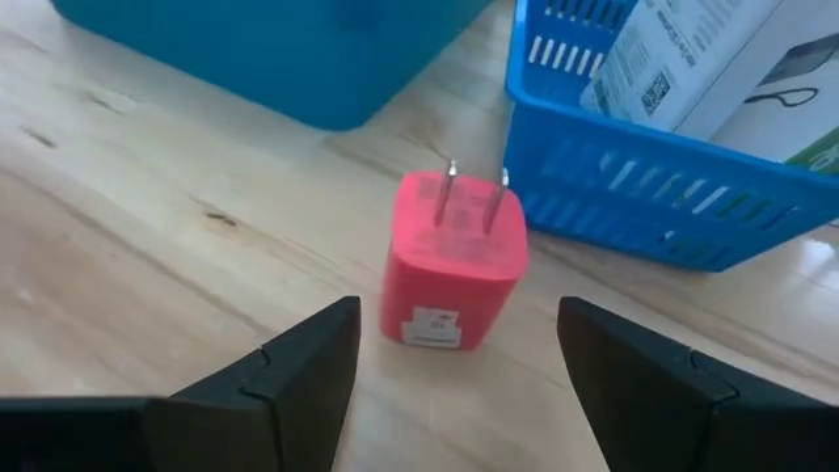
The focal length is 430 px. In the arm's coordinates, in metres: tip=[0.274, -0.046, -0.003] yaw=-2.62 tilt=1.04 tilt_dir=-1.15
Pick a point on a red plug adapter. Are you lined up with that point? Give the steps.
Red plug adapter: at (451, 260)
Where the gripper would land if it went straight down: (462, 312)
Error right in the image: about -0.006 m
Error up in the image: about 0.005 m
Image right, in the arm's axes = (cos(yaw), sin(yaw)) = (cos(-2.62), sin(-2.62)) = (-0.867, -0.498)
Image up, in the arm's axes = (-sin(yaw), cos(yaw)) = (0.498, -0.867)
Move = error right * image right + error up * image up = -0.006 * (-0.867, -0.498) + 0.005 * (0.498, -0.867) = (0.008, -0.001) m
New position = tip + move = (0.274, -0.046) + (0.008, -0.001) = (0.282, -0.047) m
Distance to move = sqrt(0.008^2 + (-0.001)^2) = 0.008 m
Lined up (within 0.02 m)? 0.008 < 0.02, so yes
